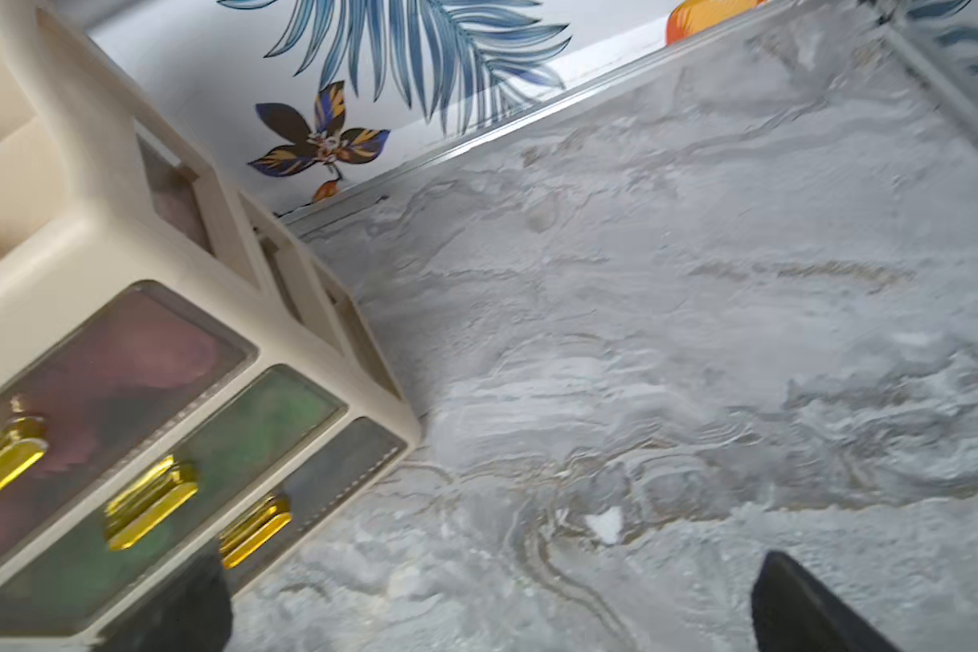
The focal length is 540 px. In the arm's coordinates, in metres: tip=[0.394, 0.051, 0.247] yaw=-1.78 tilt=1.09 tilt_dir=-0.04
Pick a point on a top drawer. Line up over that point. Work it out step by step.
Top drawer: pixel (124, 392)
Spot straight below the gripper: (640, 649)
Offset right in the picture: about -0.185 m
Offset up in the picture: about 0.079 m
Picture right, in the arm's axes = (cos(yaw), sin(yaw)) = (cos(-1.78), sin(-1.78)) = (-0.208, -0.978)
Picture up, in the arm's axes = (-sin(yaw), cos(yaw)) = (0.978, -0.208)
Move = offset right * picture right + offset up * picture up = -0.185 * (-0.208, -0.978) + 0.079 * (0.978, -0.208) = (0.116, 0.164) m
New position = tip + move = (0.394, 0.051) + (0.116, 0.164) = (0.510, 0.215) m
Length of the move = sqrt(0.116^2 + 0.164^2) = 0.201 m
Lined up before the move (within 0.02 m)? 0.201 >= 0.02, so no
